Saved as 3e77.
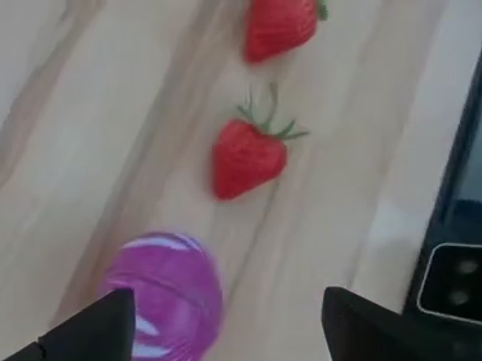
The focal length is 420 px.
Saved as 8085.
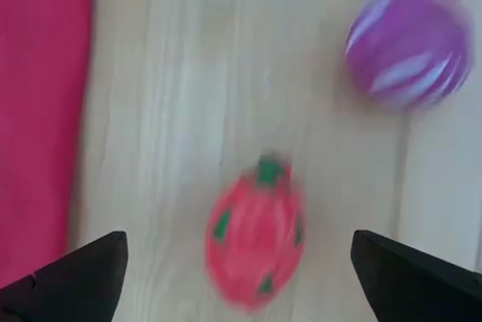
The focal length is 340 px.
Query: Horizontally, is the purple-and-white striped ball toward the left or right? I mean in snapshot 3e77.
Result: left
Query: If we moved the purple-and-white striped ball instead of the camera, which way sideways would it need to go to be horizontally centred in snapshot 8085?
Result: left
